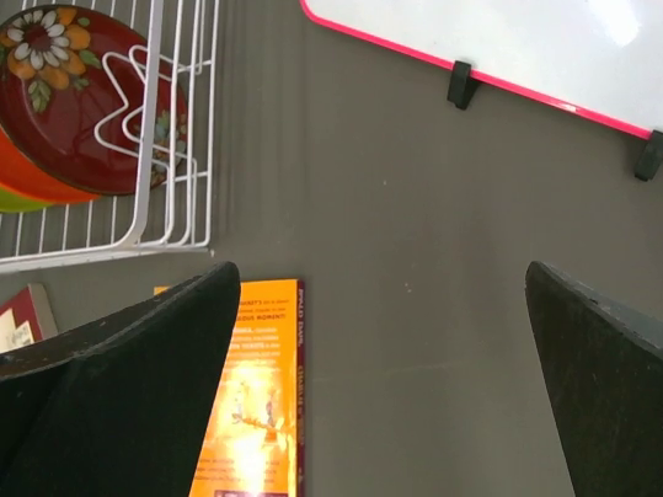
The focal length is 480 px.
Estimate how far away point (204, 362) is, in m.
0.121
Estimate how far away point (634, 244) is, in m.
0.325
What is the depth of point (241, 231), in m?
0.420
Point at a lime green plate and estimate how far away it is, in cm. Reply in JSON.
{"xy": [12, 202], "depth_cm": 39.3}
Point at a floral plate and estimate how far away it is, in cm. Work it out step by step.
Pixel: (58, 91)
Opposite edges: (66, 183), (74, 6)
Apparent size = sqrt((74 - 66)**2 + (183 - 6)**2) = 177 px
Real size ~ 14.3 cm
Distance from the camera = focal length * real size / apparent size = 480 * 14.3 / 177 = 38.8 cm
